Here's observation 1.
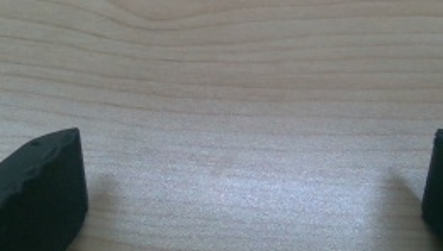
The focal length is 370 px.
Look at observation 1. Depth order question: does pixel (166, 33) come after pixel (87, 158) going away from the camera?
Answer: Yes.
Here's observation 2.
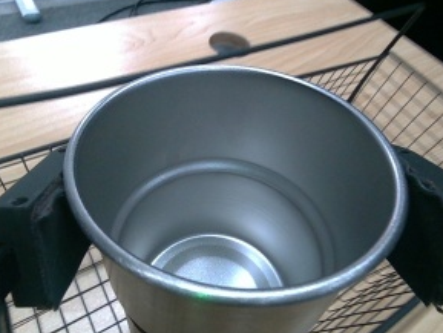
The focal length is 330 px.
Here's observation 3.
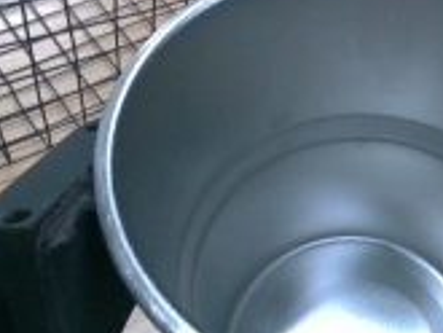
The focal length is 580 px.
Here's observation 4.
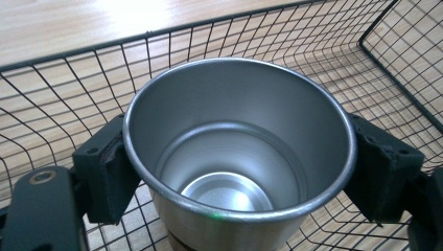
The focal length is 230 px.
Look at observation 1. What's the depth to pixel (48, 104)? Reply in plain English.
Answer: It's 11.6 cm away.
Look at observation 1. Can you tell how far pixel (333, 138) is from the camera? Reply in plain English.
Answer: Close to 11.1 cm.
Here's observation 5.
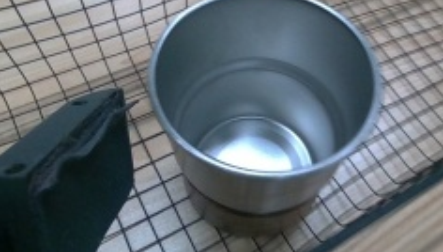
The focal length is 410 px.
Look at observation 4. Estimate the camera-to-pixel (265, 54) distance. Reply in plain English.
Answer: Roughly 23.2 cm from the viewpoint.
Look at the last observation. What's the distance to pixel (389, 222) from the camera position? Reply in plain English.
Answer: I'd say 19.8 cm.
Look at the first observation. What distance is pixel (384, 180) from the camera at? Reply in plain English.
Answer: Depth: 10.5 cm.
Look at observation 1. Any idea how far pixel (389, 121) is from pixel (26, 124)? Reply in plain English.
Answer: I'd say 11.2 cm.
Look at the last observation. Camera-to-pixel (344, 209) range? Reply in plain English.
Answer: It's 20.1 cm away.
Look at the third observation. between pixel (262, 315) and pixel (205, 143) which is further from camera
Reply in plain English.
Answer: Pixel (262, 315) lies farther out.
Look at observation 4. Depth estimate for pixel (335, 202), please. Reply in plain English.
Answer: Approximately 17.1 cm.
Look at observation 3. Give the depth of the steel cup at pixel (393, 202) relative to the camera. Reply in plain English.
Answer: It's roughly 12.0 cm from the lens.
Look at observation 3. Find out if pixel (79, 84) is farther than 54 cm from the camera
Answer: No.
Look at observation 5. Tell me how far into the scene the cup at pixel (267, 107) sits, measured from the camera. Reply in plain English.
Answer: Its depth is about 20.2 cm.
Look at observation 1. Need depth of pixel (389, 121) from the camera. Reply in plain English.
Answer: Maybe 11.3 cm.
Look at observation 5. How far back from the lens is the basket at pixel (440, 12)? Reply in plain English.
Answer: Estimated at 26.7 cm.
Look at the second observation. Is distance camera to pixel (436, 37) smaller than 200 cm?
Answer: Yes.
